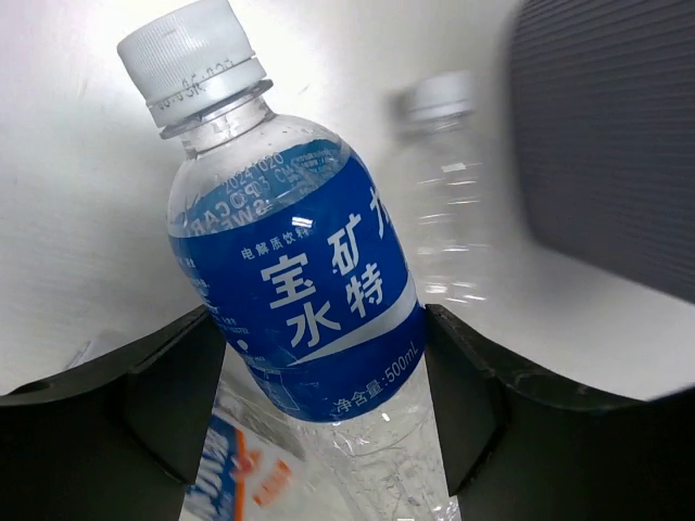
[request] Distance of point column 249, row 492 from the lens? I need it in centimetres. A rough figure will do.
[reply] 22
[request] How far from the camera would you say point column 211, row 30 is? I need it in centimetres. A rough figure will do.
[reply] 10
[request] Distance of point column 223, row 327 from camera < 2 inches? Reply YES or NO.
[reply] NO
